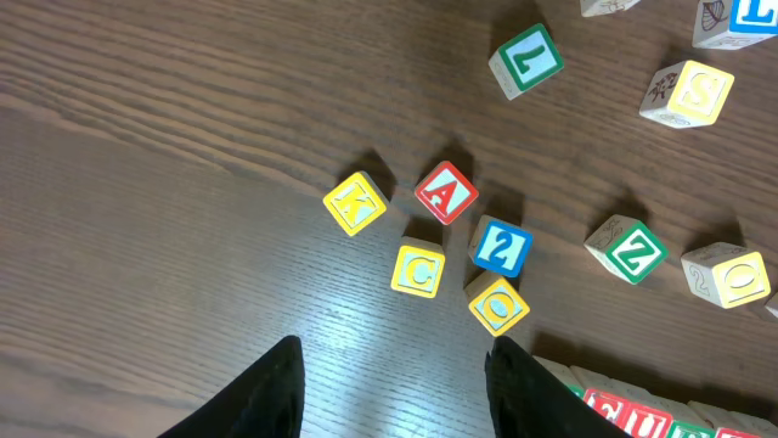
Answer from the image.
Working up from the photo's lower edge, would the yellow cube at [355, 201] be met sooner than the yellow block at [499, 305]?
no
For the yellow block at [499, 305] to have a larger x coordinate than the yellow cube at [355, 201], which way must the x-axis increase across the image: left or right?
right
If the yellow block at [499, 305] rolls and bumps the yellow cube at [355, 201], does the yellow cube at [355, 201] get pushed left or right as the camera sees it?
left
